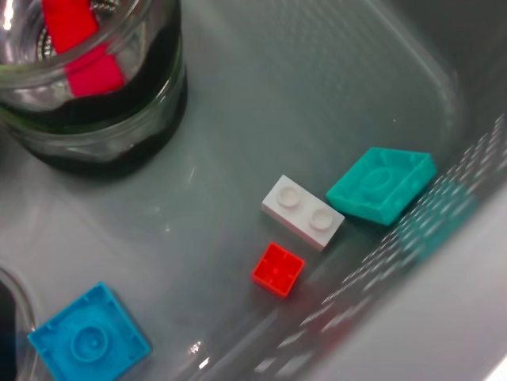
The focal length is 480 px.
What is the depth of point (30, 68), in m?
0.138
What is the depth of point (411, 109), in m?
0.225
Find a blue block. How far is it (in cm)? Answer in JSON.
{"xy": [92, 341], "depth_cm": 18.7}
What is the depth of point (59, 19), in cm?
16.8
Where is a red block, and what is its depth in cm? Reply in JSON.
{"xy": [279, 269], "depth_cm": 19.4}
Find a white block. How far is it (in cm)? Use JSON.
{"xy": [289, 204], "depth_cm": 20.1}
